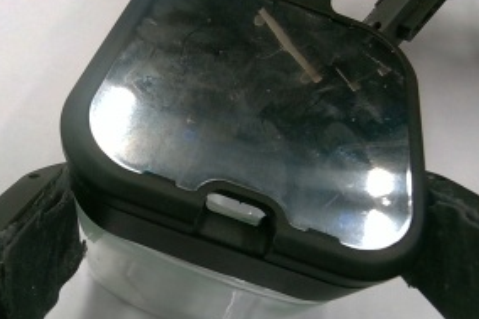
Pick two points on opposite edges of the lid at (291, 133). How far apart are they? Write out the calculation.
Physical span ≈ 6.4 cm
Edge pixels: (89, 66), (417, 175)
Span in the image = sqrt((417 - 89)^2 + (175 - 66)^2) = 346 px
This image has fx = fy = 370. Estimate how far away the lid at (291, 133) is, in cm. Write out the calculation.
Depth = focal length * physical span / span in the image = 370 * 6.4 / 346 = 6.8 cm
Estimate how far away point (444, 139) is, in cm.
21.0
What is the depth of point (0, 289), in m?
0.06
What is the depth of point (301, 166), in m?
0.07
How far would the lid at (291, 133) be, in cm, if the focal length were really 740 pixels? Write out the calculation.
Depth = focal length * physical span / span in the image = 740 * 6.4 / 346 = 13.7 cm
